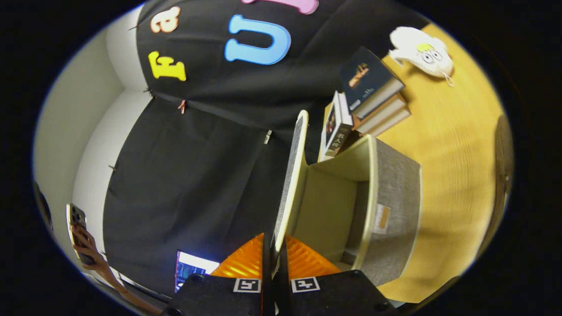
Does point (153, 107) sit beyond the 50 cm mark from the camera? Return a boolean.
true
Tell me how far into the scene the open grey box at (396, 200) sits, measured from the camera. Use cm. Number only.
17.2
Can you tell how much farther the camera is from point (231, 110) than from point (322, 101), in cm? Number only.
27.9
What distance is point (217, 162) from the camera at, in cm? Number only.
107.6
If I'm looking through this camera, how far away is point (320, 166), in cm? Number only.
34.5
